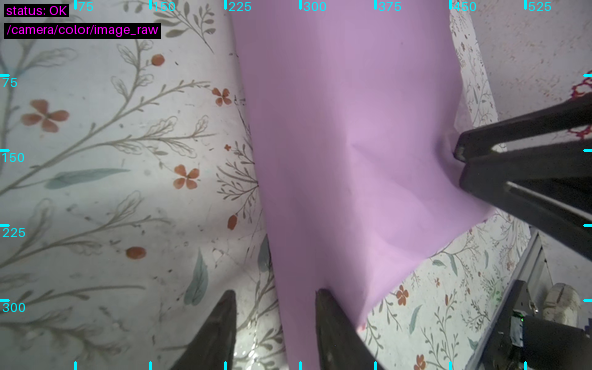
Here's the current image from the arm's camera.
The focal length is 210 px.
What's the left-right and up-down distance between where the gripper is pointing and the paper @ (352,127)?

Move the gripper 1 inch to the right and 3 inches up.

